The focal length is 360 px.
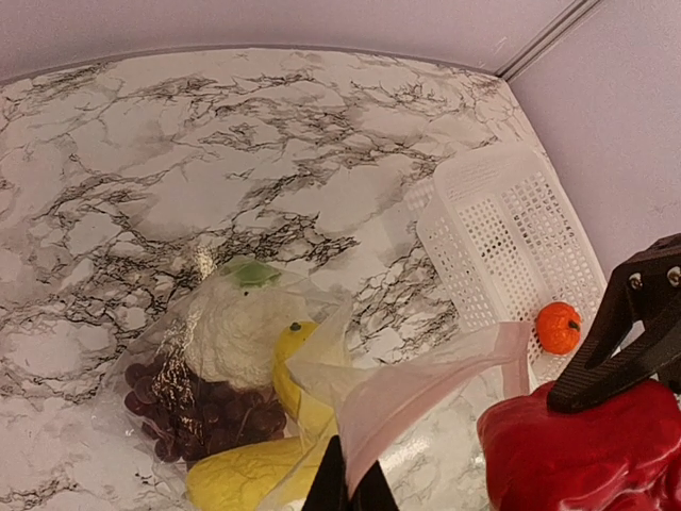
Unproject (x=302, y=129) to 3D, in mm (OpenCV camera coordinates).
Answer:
(-57, -170, 434)

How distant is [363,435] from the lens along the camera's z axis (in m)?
0.085

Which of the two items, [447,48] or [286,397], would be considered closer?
[286,397]

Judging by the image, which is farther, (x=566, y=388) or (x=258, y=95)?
(x=258, y=95)

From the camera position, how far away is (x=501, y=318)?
0.349 metres

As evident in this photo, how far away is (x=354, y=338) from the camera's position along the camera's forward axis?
1.239ft

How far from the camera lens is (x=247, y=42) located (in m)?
0.453

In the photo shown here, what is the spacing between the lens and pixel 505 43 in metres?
0.634

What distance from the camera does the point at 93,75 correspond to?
333mm

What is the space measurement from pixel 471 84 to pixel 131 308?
0.712 m

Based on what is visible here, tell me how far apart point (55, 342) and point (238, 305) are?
188mm

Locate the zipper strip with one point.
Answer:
(426, 389)

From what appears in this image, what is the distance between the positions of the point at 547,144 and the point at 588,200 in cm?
16.6

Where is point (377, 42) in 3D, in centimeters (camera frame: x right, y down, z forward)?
(5.3, -38.6, 54.8)

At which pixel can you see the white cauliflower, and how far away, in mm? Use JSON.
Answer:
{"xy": [239, 325], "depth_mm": 269}

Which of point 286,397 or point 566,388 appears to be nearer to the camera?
point 566,388

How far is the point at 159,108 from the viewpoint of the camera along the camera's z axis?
36.0 centimetres

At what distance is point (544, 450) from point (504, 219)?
528 mm

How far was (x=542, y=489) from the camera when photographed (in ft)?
0.203
